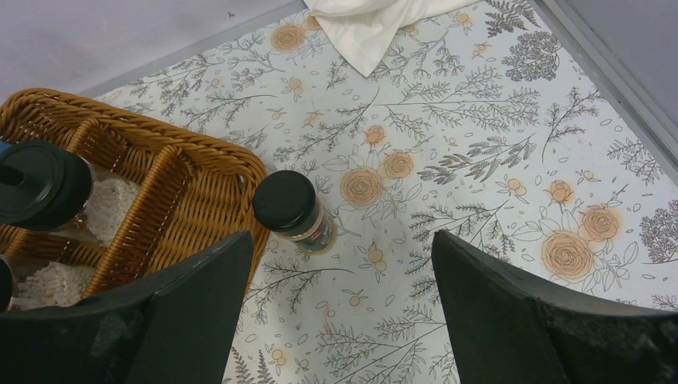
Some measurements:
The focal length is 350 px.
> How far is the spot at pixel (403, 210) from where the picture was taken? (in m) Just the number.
0.313
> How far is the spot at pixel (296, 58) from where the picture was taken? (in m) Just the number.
0.384
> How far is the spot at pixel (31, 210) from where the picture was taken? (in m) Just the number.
0.229
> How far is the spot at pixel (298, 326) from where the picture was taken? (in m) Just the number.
0.293
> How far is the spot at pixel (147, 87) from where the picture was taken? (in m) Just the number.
0.399
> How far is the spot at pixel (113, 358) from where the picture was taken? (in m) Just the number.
0.061
